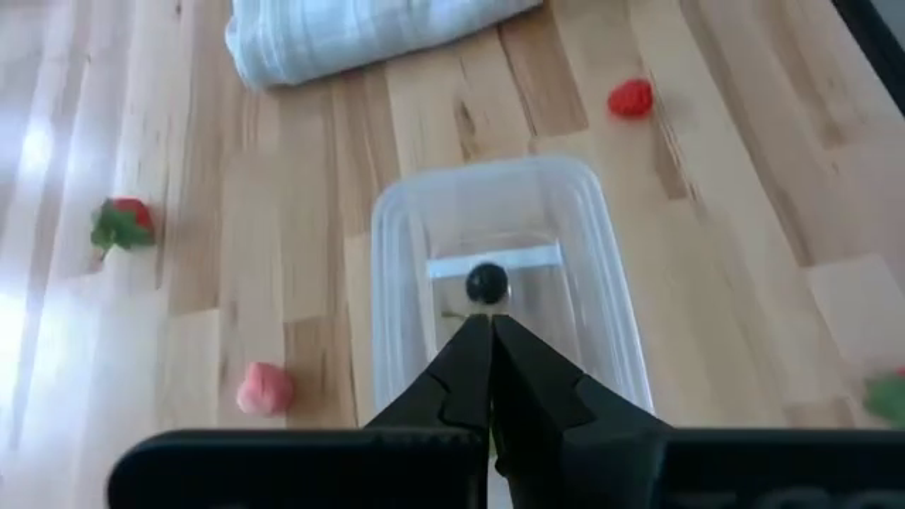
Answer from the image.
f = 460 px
<question>Which side of the small strawberry at (123, 226), right or left in the camera view, faces away from the dark round berry?
1) right
2) left</question>
<answer>2</answer>
<question>Suppose the right side of the image were blacked out. Would the small strawberry at (123, 226) be hidden?
1) no
2) yes</question>
<answer>1</answer>
